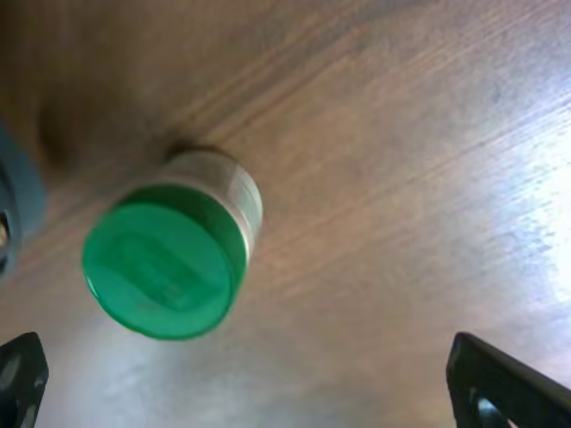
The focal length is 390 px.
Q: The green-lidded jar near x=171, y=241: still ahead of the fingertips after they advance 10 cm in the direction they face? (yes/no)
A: no
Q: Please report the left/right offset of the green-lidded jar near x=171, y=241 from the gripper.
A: left 31 mm
